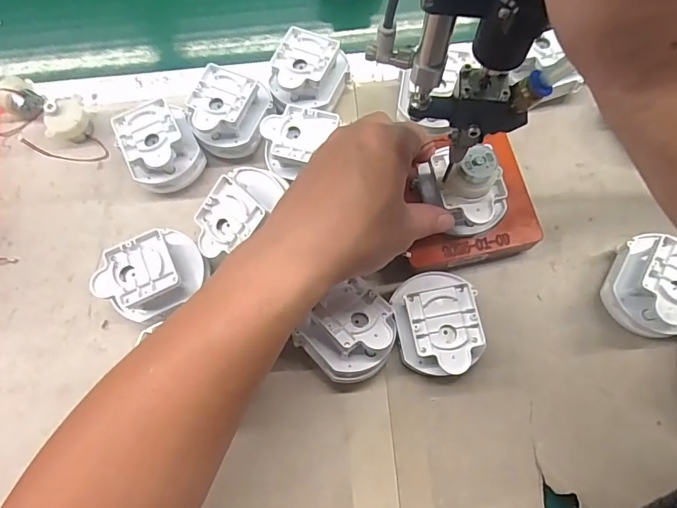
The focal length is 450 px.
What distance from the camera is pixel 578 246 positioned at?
35.0 cm

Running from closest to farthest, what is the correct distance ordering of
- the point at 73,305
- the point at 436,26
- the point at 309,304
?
the point at 436,26 → the point at 309,304 → the point at 73,305

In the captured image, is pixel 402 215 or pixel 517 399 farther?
pixel 517 399

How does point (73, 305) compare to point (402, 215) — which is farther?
point (73, 305)

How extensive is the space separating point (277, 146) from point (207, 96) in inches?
2.82

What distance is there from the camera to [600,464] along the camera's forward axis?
0.996 ft

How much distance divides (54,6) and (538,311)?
21.80 inches

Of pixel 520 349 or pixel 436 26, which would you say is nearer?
pixel 436 26

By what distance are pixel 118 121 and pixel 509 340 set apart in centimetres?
33.9

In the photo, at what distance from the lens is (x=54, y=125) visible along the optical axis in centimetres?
37.2

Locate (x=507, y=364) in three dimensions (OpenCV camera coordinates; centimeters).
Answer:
(12.4, 8.1, 32.7)

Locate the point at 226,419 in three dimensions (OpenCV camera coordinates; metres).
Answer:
(-0.056, 0.083, 0.223)

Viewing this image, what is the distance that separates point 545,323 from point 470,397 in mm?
81

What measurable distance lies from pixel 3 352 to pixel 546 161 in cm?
45.4

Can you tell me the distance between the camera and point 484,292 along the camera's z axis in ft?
1.128

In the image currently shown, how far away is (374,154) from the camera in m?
0.237

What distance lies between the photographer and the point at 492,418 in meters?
0.316

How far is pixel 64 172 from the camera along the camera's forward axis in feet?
1.264

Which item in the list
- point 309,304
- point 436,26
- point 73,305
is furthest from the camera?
point 73,305

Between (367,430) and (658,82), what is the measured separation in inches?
10.41

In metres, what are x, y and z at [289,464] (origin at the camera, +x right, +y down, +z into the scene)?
(-0.034, 0.147, 0.312)

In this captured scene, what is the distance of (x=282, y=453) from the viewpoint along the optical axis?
0.314 m

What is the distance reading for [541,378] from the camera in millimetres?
322
